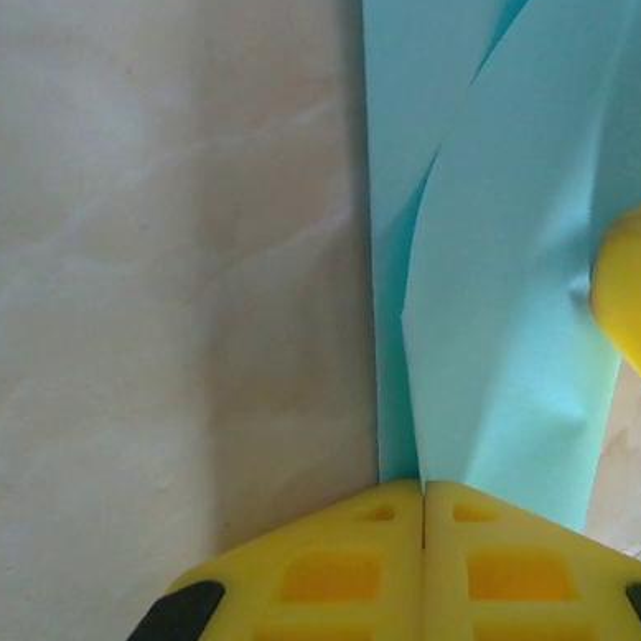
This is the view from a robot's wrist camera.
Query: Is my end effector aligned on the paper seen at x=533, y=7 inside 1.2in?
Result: No.
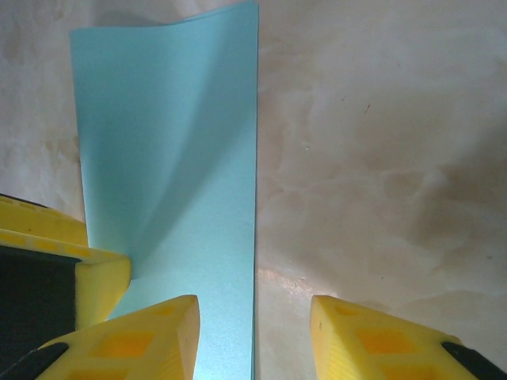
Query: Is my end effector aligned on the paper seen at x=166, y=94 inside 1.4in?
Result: No.
